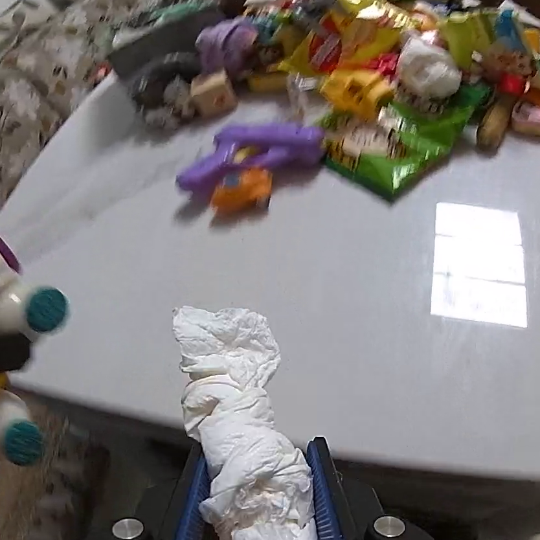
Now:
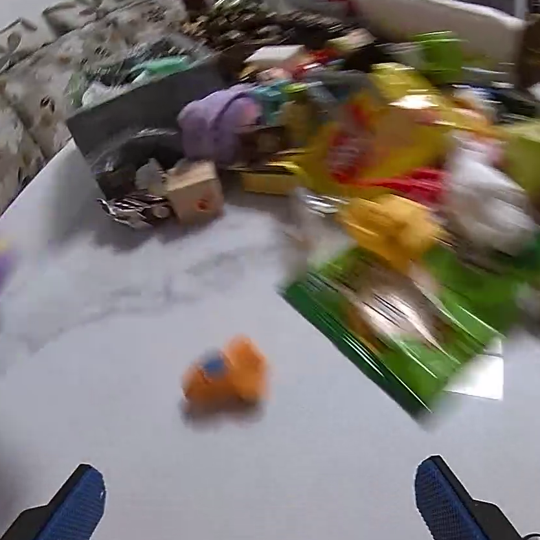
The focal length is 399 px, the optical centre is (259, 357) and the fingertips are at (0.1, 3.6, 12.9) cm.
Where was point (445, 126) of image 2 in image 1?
[400, 26]
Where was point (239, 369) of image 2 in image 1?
[251, 183]
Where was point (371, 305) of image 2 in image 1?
[346, 138]
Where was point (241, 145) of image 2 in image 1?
[246, 59]
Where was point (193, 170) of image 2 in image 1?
[210, 79]
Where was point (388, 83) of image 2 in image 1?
[349, 0]
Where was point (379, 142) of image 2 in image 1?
[347, 41]
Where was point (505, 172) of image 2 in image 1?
[442, 47]
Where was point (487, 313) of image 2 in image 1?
[433, 137]
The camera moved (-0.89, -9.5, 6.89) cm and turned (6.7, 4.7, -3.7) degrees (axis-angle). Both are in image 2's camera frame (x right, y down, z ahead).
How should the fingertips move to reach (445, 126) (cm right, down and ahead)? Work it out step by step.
Match in image 1: (400, 26)
Lens distortion: too large to triangulate
Depth ≈ 21.1 cm
Right of the camera ≈ 12.4 cm
Down from the camera ≈ -15.4 cm
From the fingertips = (right, down, depth) - fingertips = (12.4, -15.4, 21.1) - (0.1, 3.6, 12.9) = (12.3, -19.0, 8.2) cm
Is that point where the fingertips would close? no
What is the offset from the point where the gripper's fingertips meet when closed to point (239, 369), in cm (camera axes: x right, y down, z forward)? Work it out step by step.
Match in image 1: (251, 183)
Lens distortion: too large to triangulate
Depth ≈ 19.1 cm
Right of the camera = (x - centre x) × depth / focal length = (239 - 259) × 19.1 / 399 = -1.0 cm
Down from the camera = (y - centre y) × depth / focal length = (369 - 357) × 19.1 / 399 = 0.6 cm
From the fingertips = (right, down, depth) - fingertips = (-1.0, 0.6, 19.1) - (0.1, 3.6, 12.9) = (-1.1, -3.0, 6.2) cm
Is that point where the fingertips would close? no
